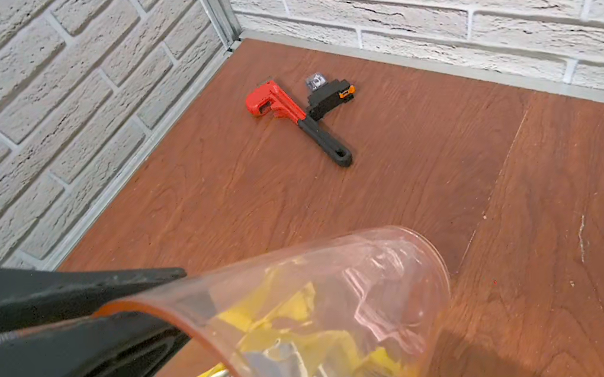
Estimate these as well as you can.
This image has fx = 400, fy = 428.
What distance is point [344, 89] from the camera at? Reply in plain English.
Roughly 59.2 centimetres from the viewpoint.

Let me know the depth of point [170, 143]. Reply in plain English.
68.7 centimetres from the camera.

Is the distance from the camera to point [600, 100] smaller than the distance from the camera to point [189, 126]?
yes

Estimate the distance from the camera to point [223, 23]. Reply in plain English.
Somewhere near 82.6 centimetres.

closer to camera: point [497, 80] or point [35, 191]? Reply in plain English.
point [497, 80]

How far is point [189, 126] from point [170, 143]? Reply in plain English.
About 4.1 centimetres.

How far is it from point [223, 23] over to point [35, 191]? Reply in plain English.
Best guess: 43.3 centimetres.

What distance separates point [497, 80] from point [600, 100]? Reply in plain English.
Roughly 13.0 centimetres.

